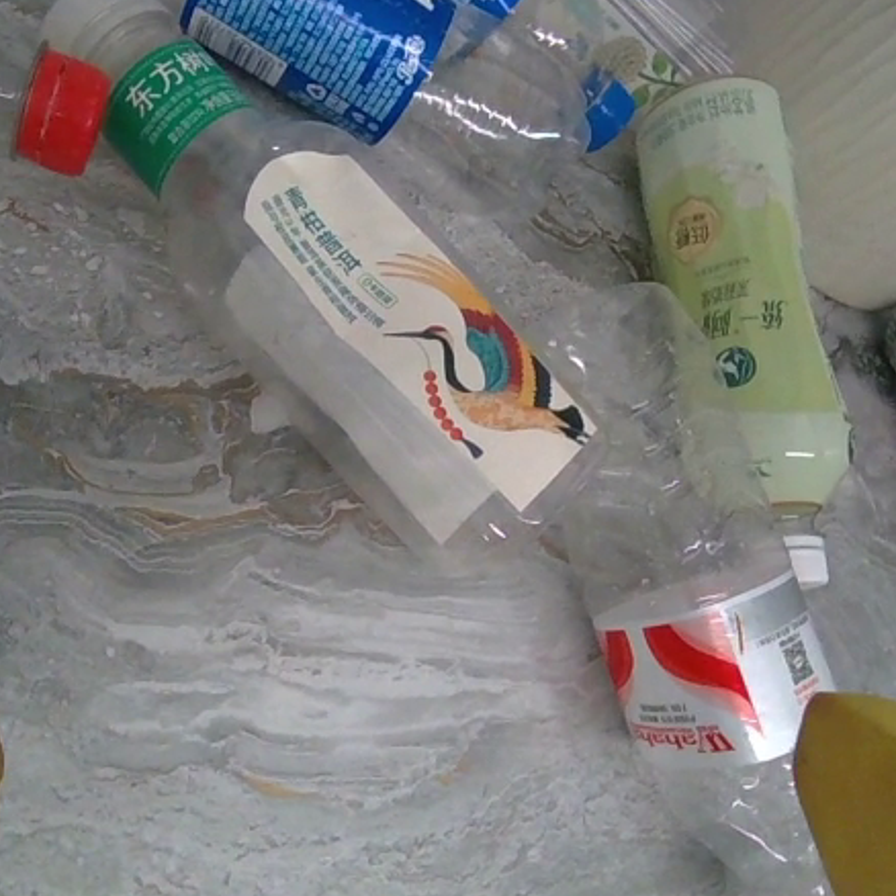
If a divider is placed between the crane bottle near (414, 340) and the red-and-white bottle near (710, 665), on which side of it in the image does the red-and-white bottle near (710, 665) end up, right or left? Right.
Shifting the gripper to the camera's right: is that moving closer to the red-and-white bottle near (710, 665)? Yes.
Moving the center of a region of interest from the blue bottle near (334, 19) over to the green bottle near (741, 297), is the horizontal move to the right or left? Right.
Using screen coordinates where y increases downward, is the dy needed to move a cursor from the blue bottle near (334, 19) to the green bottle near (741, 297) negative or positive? Positive.
